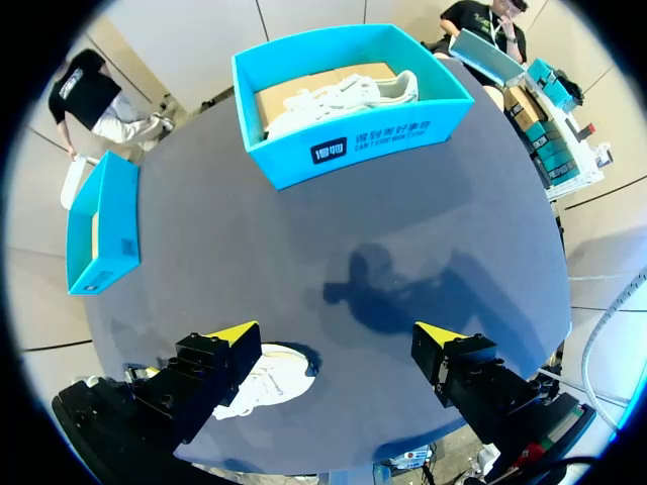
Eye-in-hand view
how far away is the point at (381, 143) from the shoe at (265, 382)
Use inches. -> 16.8 in
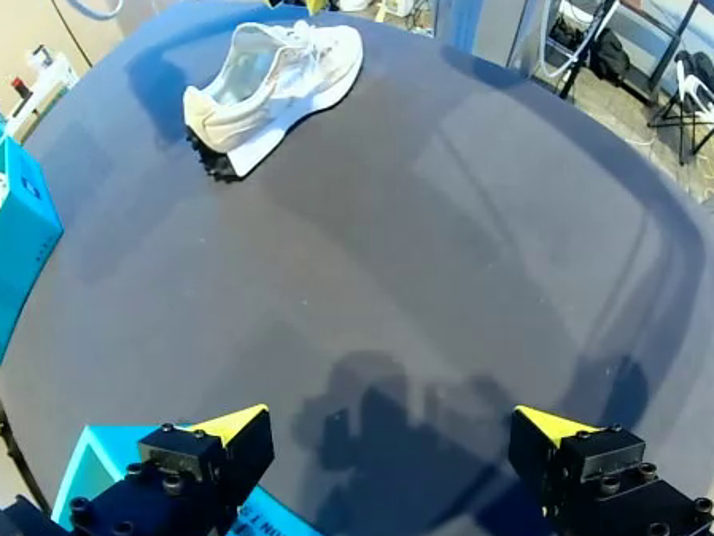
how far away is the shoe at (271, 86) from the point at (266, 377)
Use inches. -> 12.0 in
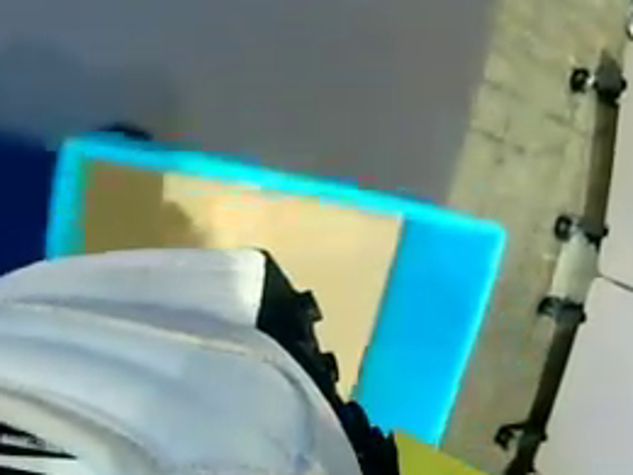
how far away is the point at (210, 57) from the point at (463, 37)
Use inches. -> 9.7 in
